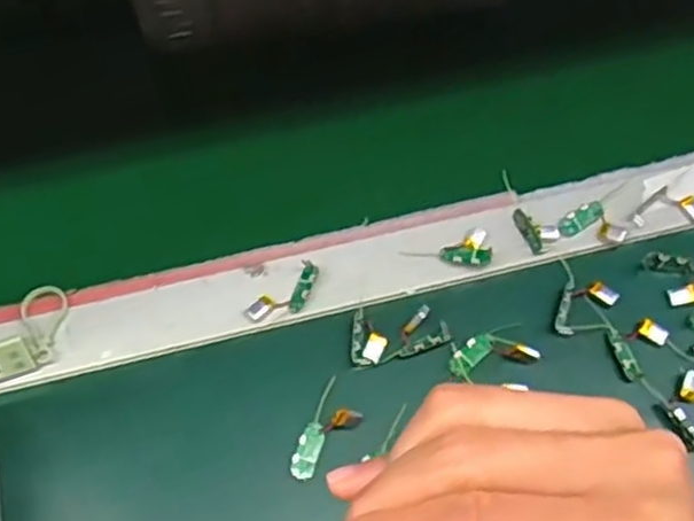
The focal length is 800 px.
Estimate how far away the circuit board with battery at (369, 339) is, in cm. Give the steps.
Edge pixels: (362, 308), (359, 367)
Real span ≈ 3.2 cm
Apparent span = √((362 − 359)² + (367 − 308)²) = 59 px
Distance from the camera = focal length × real span ÷ apparent span = 800 × 3.2 ÷ 59 = 43.4 cm
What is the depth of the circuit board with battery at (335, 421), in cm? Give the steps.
Edge pixels: (337, 378), (289, 469)
Real span ≈ 5.3 cm
Apparent span = √((337 − 289)² + (469 − 378)²) = 103 px
Distance from the camera = focal length × real span ÷ apparent span = 800 × 5.3 ÷ 103 = 41.2 cm
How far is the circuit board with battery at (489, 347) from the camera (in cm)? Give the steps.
Edge pixels: (450, 374), (536, 349)
Real span ≈ 4.8 cm
Apparent span = √((536 − 450)² + (374 − 349)²) = 90 px
Distance from the camera = focal length × real span ÷ apparent span = 800 × 4.8 ÷ 90 = 42.7 cm
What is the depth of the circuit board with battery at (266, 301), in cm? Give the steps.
Edge pixels: (250, 323), (319, 267)
Real span ≈ 4.9 cm
Apparent span = √((319 − 250)² + (323 − 267)²) = 89 px
Distance from the camera = focal length × real span ÷ apparent span = 800 × 4.9 ÷ 89 = 44.0 cm
